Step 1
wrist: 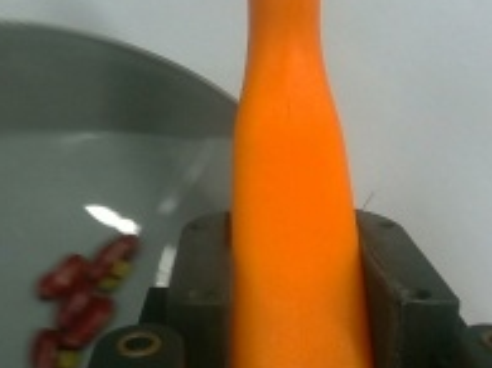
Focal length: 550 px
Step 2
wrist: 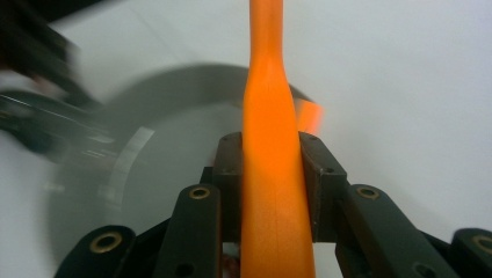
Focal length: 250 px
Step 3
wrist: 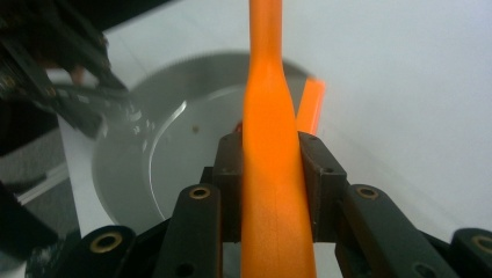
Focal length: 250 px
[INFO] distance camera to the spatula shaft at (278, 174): 9 centimetres
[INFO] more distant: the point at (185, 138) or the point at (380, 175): the point at (185, 138)
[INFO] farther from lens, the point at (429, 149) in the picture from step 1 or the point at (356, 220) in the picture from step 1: the point at (429, 149) in the picture from step 1
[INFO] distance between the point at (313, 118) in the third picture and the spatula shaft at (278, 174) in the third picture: 13 centimetres
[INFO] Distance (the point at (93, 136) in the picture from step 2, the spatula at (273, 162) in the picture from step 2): 20 centimetres
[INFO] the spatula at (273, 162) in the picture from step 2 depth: 9 centimetres
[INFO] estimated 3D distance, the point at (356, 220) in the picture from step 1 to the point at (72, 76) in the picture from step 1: 14 centimetres
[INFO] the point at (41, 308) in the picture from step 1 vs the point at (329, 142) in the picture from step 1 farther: the point at (41, 308) in the picture from step 1
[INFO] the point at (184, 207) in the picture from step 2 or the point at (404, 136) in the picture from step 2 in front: the point at (184, 207) in the picture from step 2
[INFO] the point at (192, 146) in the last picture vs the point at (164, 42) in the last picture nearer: the point at (192, 146) in the last picture
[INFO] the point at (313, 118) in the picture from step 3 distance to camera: 20 centimetres
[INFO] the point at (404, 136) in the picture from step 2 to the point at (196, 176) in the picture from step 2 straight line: 15 centimetres
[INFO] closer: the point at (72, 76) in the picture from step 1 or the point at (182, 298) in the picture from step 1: the point at (182, 298) in the picture from step 1
